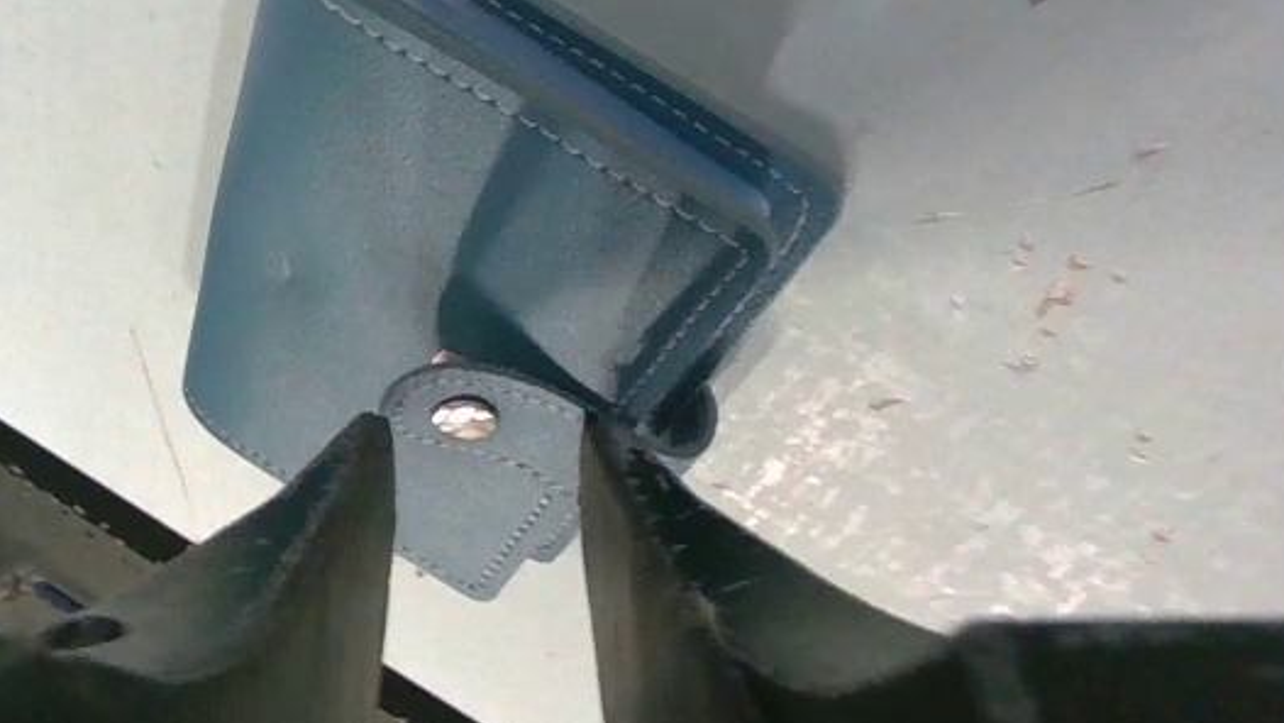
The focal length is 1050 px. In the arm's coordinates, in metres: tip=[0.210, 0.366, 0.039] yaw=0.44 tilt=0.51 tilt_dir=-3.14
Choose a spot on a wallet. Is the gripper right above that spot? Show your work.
Wallet: at (513, 235)
Spot straight below the gripper: (508, 404)
Error right in the picture ≈ -0.001 m
Error up in the picture ≈ 0.029 m
Picture right, in the arm's axes = (cos(yaw), sin(yaw)) = (cos(0.44), sin(0.44)) = (0.905, 0.426)
Picture up, in the arm's axes = (-sin(yaw), cos(yaw)) = (-0.426, 0.905)
Move = error right * picture right + error up * picture up = -0.001 * (0.905, 0.426) + 0.029 * (-0.426, 0.905) = (-0.013, 0.026) m
New position = tip + move = (0.210, 0.366) + (-0.013, 0.026) = (0.197, 0.392) m
Distance to move = sqrt((-0.013)^2 + 0.026^2) = 0.029 m
Lined up (within 0.02 m)? 0.029 >= 0.02, so no
